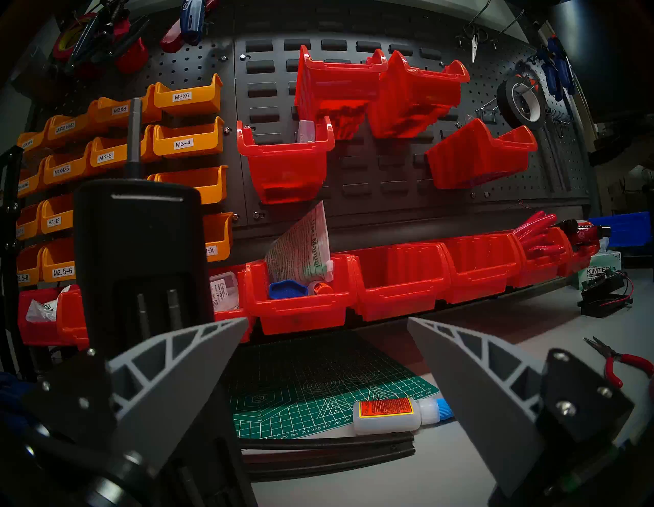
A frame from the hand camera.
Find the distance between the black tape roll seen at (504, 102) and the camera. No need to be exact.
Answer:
39 centimetres.
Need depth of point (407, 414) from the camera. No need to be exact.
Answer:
It's 19 centimetres away.
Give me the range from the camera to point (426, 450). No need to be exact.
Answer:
Depth: 17 centimetres.
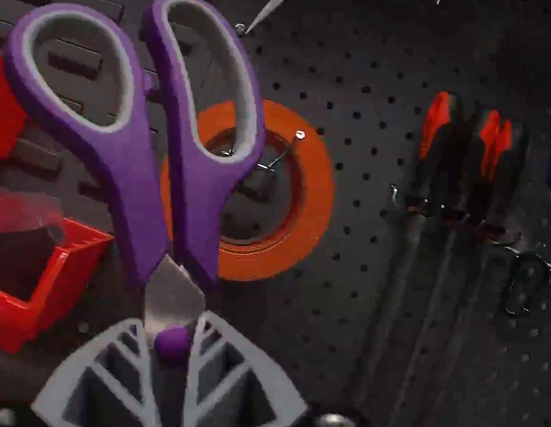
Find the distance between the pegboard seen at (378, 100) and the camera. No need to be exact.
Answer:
44 centimetres.
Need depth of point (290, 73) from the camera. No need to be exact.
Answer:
It's 43 centimetres away.
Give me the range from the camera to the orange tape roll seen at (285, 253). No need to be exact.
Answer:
Depth: 31 centimetres.
